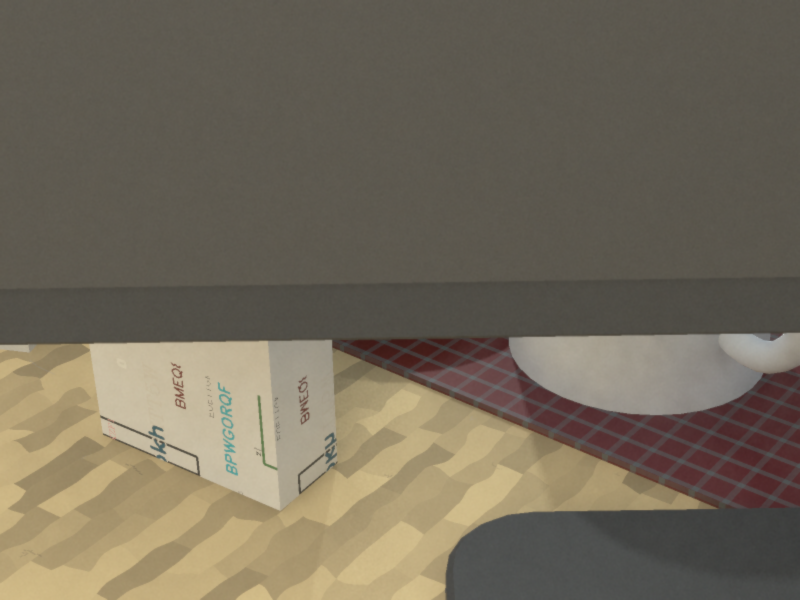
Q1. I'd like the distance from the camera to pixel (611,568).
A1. 32.5 centimetres

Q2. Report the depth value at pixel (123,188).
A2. 20.4 centimetres

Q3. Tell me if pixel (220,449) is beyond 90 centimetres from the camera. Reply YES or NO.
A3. NO

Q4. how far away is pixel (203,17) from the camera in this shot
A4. 19.1 centimetres

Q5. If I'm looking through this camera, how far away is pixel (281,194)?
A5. 20.5 centimetres

